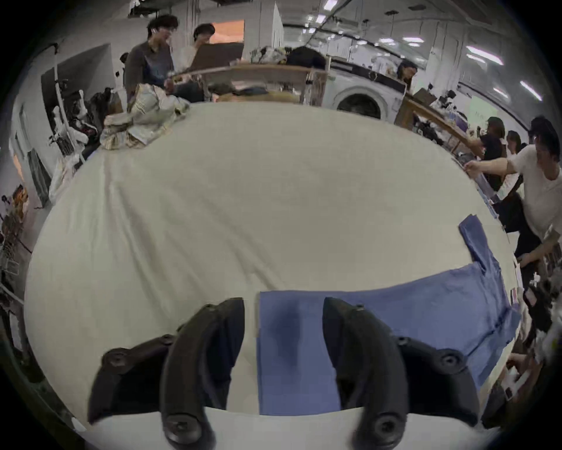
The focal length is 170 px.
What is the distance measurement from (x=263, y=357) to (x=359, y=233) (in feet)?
0.616

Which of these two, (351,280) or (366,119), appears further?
(366,119)

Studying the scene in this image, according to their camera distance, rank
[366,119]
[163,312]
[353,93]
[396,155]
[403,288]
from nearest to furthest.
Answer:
[163,312], [403,288], [396,155], [366,119], [353,93]

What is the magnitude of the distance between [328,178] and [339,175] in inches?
1.04

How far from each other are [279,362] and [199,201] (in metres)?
0.221

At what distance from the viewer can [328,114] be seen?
54.4cm

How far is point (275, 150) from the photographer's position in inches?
12.37

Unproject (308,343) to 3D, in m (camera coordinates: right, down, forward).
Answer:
(0.025, 0.110, 0.129)

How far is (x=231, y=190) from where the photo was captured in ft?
0.773

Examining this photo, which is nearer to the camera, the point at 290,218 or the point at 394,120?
the point at 290,218

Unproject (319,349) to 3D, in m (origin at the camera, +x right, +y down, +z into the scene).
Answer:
(0.036, 0.116, 0.125)

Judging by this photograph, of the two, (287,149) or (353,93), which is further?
(353,93)

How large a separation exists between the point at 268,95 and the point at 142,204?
151.1 cm

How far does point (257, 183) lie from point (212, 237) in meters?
0.108

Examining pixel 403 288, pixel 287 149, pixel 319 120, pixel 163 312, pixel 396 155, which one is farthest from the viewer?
pixel 319 120

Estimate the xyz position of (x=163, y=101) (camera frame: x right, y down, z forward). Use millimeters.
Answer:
(-356, -374, 325)

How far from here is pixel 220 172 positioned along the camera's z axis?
258 millimetres

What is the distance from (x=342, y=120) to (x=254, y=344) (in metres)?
0.678

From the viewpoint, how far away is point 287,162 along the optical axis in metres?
0.289

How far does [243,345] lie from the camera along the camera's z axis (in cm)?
12.7

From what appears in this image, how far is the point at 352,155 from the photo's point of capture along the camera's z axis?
338 mm

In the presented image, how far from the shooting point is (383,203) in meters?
0.251

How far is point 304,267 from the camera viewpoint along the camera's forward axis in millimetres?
178
